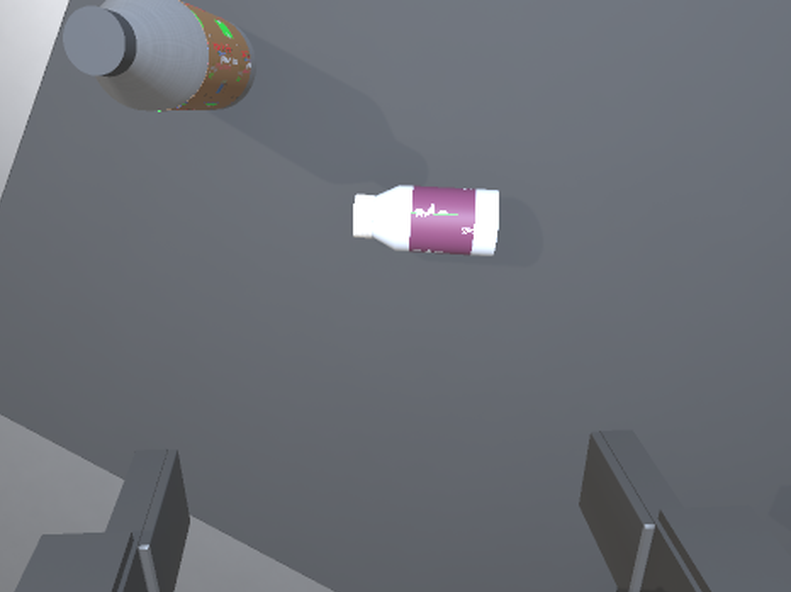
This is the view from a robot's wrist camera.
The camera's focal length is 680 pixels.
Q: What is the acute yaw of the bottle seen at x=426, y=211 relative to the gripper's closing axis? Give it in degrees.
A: 4 deg
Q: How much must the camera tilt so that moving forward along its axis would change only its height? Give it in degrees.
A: 16 deg
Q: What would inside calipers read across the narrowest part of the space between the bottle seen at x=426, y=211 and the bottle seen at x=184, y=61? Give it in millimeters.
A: 105 millimetres
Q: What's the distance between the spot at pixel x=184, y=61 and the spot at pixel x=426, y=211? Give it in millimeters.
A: 180 millimetres
